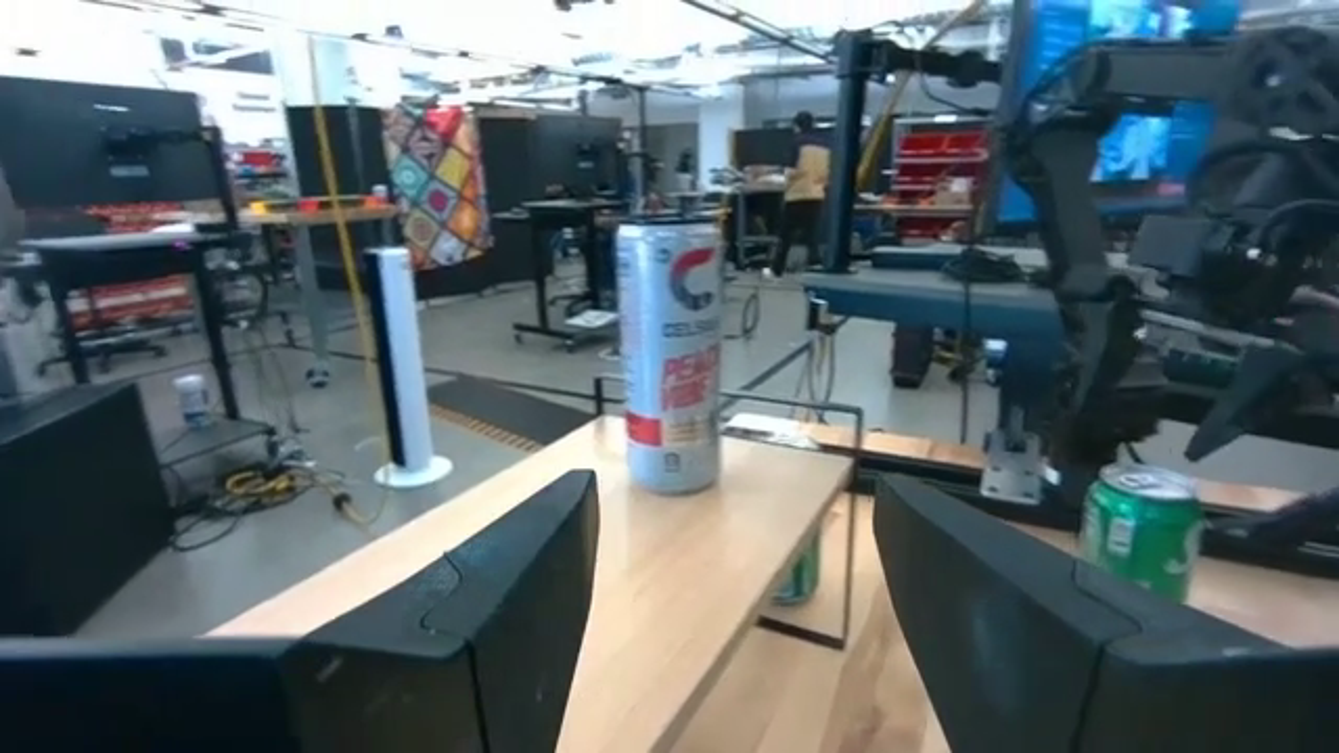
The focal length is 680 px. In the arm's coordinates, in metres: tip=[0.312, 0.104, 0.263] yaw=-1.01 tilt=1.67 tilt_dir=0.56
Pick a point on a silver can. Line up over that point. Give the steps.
Silver can: at (672, 270)
Where the gripper would land: below the image
Error right in the image ≈ -0.013 m
Error up in the image ≈ 0.257 m
Image right, in the arm's axes = (cos(yaw), sin(yaw)) = (cos(-1.01), sin(-1.01)) = (0.532, -0.847)
Image up, in the arm's axes = (-sin(yaw), cos(yaw)) = (0.847, 0.532)
Move = error right * image right + error up * image up = -0.013 * (0.532, -0.847) + 0.257 * (0.847, 0.532) = (0.211, 0.148) m
Goal = tip + move = (0.312, 0.104) + (0.211, 0.148) = (0.523, 0.252) m
Length of the move = sqrt(0.211^2 + 0.148^2) = 0.258 m
Lined up before moving (within 0.02 m)? 0.258 >= 0.02, so no
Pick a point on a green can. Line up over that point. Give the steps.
Green can: at (1141, 532)
Where the gripper would land: below the image
Error right in the image ≈ 0.286 m
Error up in the image ≈ 0.294 m
Image right, in the arm's axes = (cos(yaw), sin(yaw)) = (cos(-1.01), sin(-1.01)) = (0.532, -0.847)
Image up, in the arm's axes = (-sin(yaw), cos(yaw)) = (0.847, 0.532)
Move = error right * image right + error up * image up = 0.286 * (0.532, -0.847) + 0.294 * (0.847, 0.532) = (0.401, -0.086) m
Goal = tip + move = (0.312, 0.104) + (0.401, -0.086) = (0.713, 0.018) m
Length of the move = sqrt(0.401^2 + (-0.086)^2) = 0.410 m
Lined up before moving (within 0.02 m)? 0.410 >= 0.02, so no
